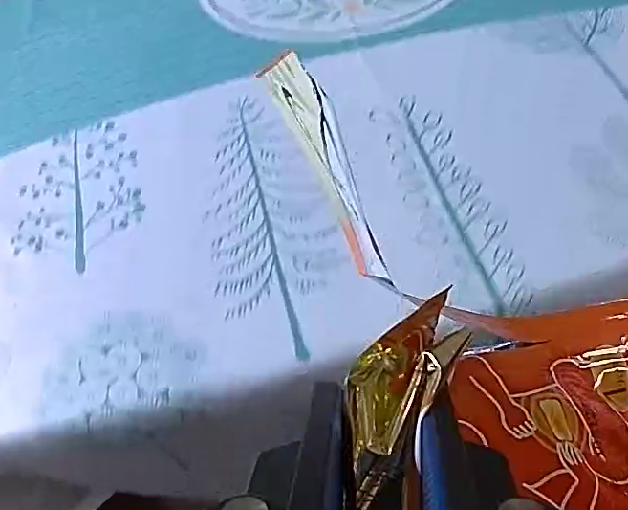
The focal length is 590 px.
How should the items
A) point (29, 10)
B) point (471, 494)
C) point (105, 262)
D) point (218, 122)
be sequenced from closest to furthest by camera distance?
point (471, 494), point (105, 262), point (218, 122), point (29, 10)

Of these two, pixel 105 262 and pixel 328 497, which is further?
pixel 105 262

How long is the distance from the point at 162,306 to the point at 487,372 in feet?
0.533

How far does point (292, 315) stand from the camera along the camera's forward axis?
255 mm

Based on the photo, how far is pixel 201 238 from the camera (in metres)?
0.283

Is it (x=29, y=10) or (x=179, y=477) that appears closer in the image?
(x=179, y=477)

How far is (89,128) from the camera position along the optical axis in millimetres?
338

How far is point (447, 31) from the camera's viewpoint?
34.0 cm

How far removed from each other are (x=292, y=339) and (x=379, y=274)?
1.83 inches

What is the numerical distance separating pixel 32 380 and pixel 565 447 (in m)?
0.234

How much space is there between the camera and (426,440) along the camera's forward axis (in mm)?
96

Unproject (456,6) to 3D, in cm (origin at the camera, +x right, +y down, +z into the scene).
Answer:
(9.1, -16.3, 35.3)

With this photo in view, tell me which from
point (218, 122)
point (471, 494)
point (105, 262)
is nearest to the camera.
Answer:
point (471, 494)

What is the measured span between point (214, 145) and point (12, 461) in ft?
0.640

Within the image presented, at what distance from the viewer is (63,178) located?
12.59 inches

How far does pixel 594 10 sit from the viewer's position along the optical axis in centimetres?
33.9

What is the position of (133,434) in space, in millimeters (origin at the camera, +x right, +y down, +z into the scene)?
(-81, 79, 245)

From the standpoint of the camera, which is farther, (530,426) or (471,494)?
(530,426)

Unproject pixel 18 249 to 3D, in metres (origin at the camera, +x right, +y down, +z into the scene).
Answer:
(-0.165, -0.003, 0.298)

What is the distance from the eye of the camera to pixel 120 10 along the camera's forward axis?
0.405 m

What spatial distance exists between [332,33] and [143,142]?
134 millimetres

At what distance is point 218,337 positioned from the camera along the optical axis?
25.5 cm

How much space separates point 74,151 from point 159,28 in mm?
115
